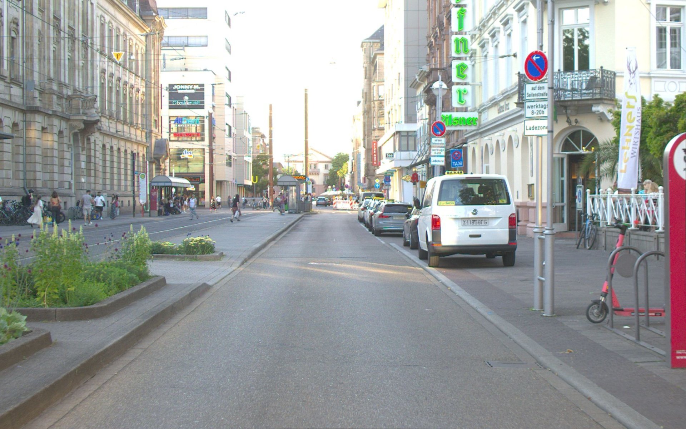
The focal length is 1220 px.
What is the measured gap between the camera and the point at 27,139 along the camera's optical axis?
6795cm

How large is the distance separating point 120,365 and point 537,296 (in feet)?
29.3

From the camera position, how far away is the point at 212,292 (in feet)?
62.3

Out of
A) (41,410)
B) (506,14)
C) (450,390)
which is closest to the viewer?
(41,410)

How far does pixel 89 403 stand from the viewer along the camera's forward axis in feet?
28.7

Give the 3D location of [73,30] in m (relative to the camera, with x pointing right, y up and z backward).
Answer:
(-16.48, 11.03, -75.55)

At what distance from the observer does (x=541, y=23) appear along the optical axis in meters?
42.7

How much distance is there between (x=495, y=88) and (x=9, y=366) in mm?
47336

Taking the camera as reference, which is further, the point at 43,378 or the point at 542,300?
the point at 542,300

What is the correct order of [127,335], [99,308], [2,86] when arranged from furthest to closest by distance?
[2,86], [99,308], [127,335]

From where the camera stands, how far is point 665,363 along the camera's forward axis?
1114cm

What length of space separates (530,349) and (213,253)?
1590cm

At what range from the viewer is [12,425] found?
293 inches

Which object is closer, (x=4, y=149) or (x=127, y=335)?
(x=127, y=335)

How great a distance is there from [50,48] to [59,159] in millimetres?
6556

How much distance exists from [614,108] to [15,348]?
32.0 m

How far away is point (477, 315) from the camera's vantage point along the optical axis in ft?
52.5

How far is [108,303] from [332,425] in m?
6.11

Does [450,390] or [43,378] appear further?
[450,390]

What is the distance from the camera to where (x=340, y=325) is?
14.5 meters

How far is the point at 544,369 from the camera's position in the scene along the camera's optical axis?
1110 centimetres

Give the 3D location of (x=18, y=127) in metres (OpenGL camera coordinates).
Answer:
(-17.13, 4.39, -65.06)

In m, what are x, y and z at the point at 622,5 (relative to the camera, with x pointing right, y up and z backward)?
(9.21, 6.66, -40.06)
